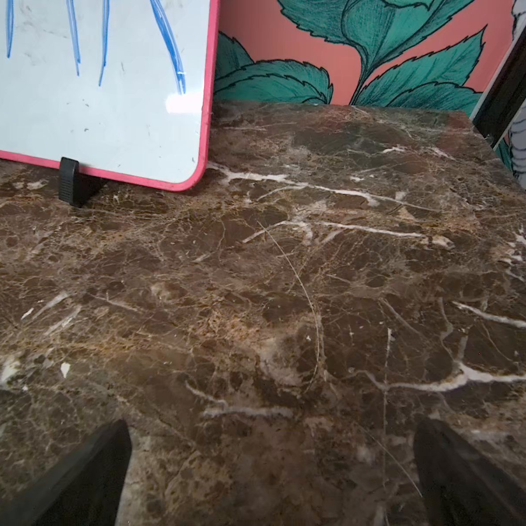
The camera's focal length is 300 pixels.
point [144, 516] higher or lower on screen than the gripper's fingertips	lower
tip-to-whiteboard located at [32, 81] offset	7.2 inches left, 4.3 inches up, 7.8 inches forward
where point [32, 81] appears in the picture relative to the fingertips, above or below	above
